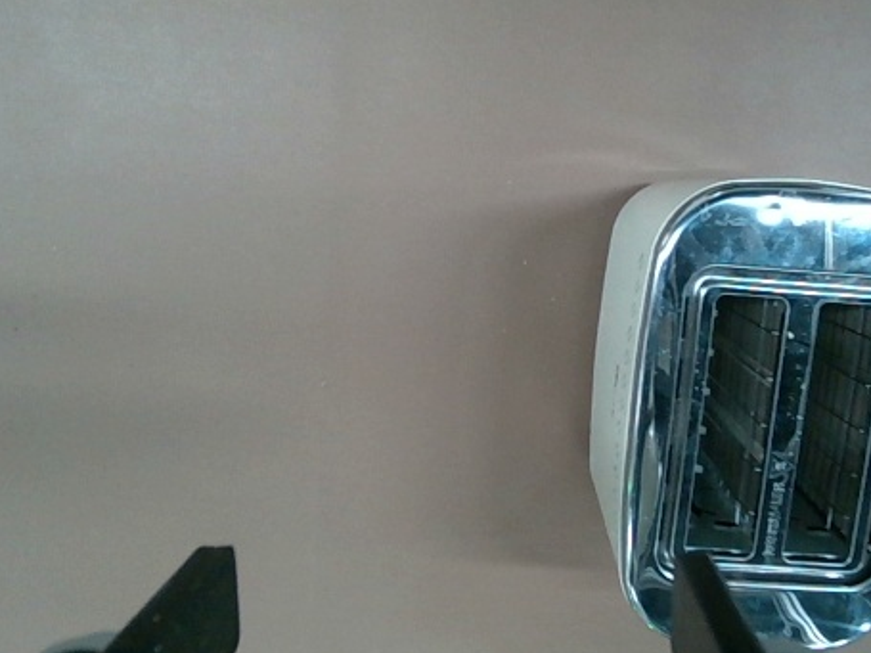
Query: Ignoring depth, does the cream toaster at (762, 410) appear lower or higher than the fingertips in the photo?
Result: In the photo, the cream toaster at (762, 410) appears higher than the fingertips.
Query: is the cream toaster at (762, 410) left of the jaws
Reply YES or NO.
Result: NO
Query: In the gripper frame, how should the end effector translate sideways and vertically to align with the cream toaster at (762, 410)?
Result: You'd move 14.4 cm right and 2.4 cm down.
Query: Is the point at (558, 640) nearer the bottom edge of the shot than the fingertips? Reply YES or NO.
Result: YES.
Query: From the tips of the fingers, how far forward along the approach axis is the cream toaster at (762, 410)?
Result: The cream toaster at (762, 410): 21.6 cm.
